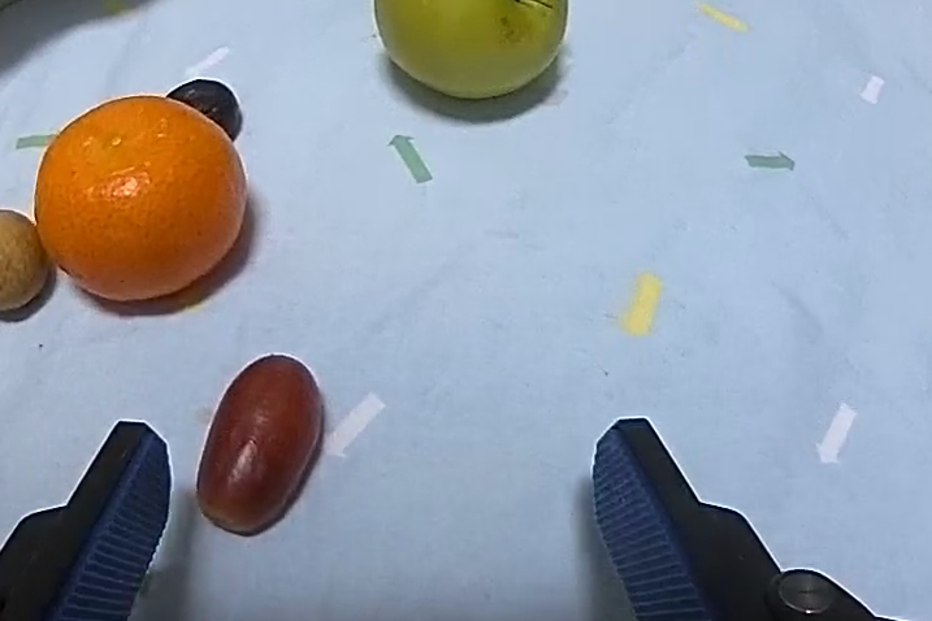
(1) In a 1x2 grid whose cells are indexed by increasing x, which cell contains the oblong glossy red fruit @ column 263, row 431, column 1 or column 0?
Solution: column 0
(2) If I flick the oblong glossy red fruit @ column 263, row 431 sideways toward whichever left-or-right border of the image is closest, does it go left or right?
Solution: left
